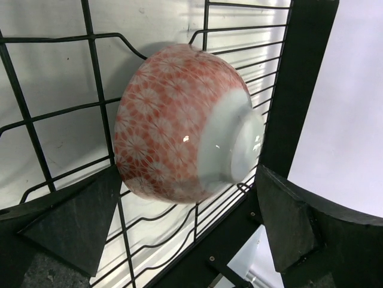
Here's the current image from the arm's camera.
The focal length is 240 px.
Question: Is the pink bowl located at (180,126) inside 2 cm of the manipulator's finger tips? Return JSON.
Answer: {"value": false}

